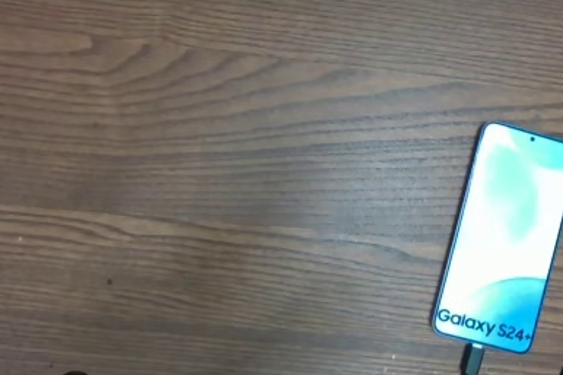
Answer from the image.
**Teleop here, how wide is the phone so I can set the jaws? A rough figure will do.**
0.07 m.

**Measure the phone for me, longest side. A rough figure will do.**
0.16 m.

**Compute the depth of the phone in camera coordinates. A rough figure will do.**
0.34 m.

